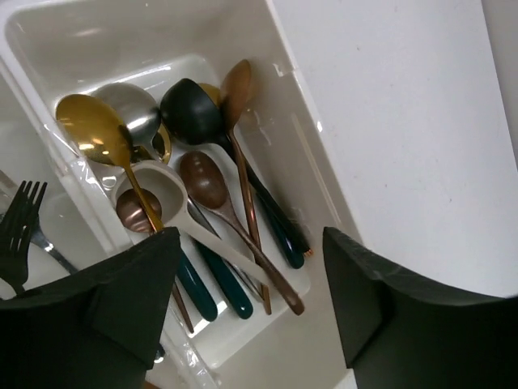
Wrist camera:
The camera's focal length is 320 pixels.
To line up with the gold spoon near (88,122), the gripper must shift left.
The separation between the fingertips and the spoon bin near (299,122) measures 9.7 centimeters.
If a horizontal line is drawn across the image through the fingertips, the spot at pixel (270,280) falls below it.
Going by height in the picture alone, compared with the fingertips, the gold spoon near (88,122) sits higher.
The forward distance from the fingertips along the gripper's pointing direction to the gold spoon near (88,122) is 8.0 centimeters.
